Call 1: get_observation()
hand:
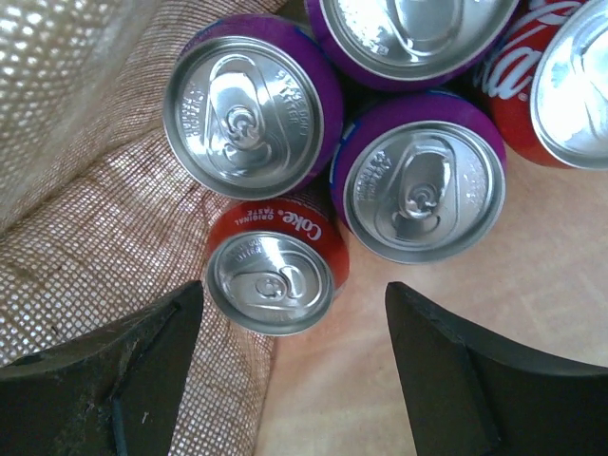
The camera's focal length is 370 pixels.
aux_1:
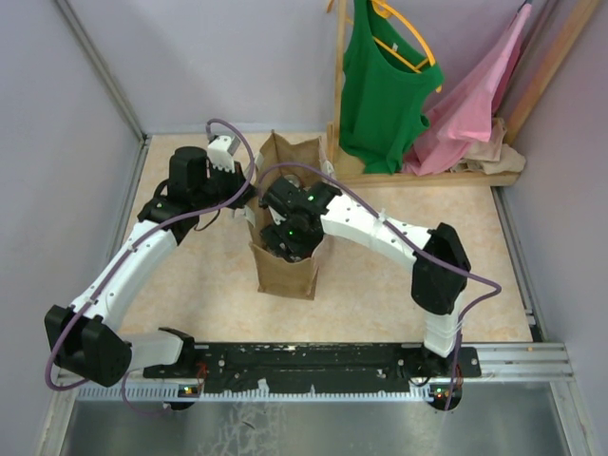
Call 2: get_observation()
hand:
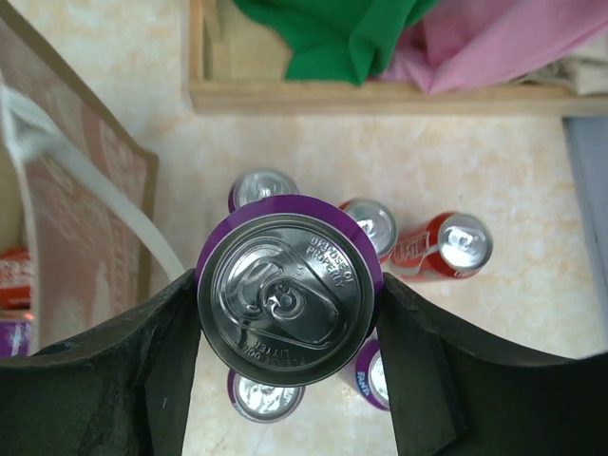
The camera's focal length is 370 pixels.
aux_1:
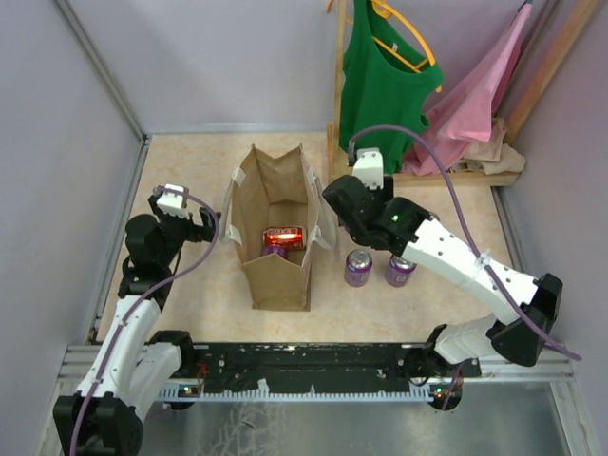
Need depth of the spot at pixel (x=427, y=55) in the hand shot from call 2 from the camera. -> I'd say 16.6 inches.
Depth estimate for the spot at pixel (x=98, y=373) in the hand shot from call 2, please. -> I'd say 2.7 inches.
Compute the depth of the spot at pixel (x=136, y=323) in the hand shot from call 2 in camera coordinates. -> About 3.8 inches from the camera.
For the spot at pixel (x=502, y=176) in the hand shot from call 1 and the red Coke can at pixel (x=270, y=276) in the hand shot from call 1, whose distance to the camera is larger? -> My answer is the red Coke can at pixel (x=270, y=276) in the hand shot from call 1.
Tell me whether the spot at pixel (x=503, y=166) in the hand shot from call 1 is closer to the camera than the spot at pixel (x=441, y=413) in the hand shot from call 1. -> nope
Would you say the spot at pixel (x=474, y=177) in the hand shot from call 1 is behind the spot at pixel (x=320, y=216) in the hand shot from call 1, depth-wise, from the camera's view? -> nope
